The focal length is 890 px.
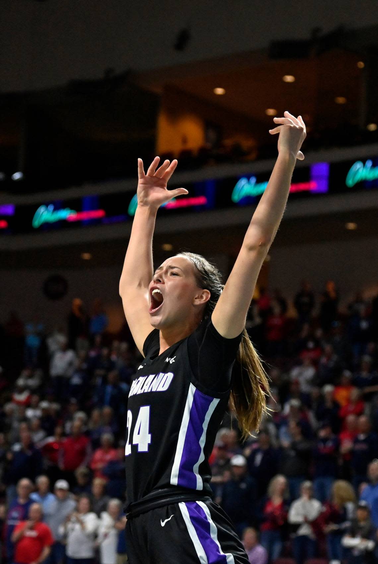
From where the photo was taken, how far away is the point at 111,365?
1969 cm

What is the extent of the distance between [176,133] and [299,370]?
1066 centimetres

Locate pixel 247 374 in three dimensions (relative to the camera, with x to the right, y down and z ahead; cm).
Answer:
(24, 38, 364)

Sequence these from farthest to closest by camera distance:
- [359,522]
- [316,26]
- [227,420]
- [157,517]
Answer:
[316,26], [227,420], [359,522], [157,517]

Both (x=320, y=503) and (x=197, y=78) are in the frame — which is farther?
(x=197, y=78)

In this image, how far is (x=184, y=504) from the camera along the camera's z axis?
3287 mm

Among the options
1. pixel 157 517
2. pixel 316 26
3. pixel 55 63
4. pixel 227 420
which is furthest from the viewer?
pixel 55 63

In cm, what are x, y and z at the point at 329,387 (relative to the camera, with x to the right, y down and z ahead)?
(232, 174, 1464)

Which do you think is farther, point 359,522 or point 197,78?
point 197,78

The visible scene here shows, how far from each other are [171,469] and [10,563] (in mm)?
10615

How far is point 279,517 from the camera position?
11617 mm

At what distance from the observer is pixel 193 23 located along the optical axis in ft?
76.4

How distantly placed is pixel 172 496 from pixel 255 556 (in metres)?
8.49

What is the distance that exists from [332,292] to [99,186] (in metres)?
7.93

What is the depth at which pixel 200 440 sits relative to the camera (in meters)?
3.37

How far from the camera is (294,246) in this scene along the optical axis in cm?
2422

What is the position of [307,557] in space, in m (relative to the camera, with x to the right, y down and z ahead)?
(1.50, 3.49, 11.23)

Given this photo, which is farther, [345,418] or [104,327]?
[104,327]

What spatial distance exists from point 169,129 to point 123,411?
10.2 m

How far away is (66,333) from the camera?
90.5 feet

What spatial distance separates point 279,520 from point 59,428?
6.10 m

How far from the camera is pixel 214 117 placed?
86.2 ft

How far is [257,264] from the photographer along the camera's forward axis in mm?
3297
